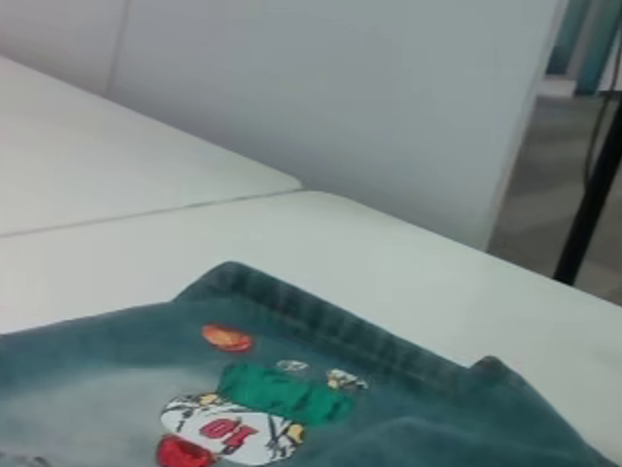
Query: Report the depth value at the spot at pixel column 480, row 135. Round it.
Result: 0.99 m
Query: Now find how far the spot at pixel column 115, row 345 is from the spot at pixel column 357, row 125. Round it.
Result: 0.51 m
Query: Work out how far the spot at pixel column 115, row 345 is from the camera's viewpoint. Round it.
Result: 0.56 m
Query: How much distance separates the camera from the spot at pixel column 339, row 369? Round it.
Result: 0.61 m
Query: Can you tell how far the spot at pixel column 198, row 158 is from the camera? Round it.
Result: 0.99 m
